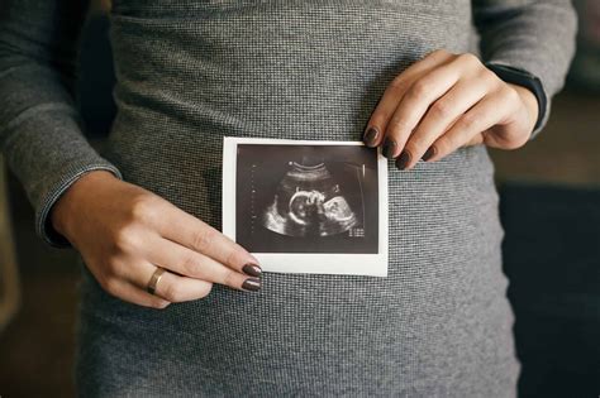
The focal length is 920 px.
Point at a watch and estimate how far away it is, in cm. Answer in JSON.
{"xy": [524, 82], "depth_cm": 66.3}
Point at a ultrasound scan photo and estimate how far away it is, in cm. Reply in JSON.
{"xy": [306, 199], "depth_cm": 60.7}
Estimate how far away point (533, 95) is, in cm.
66.7
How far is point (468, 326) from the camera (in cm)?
66.5
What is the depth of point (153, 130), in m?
0.643
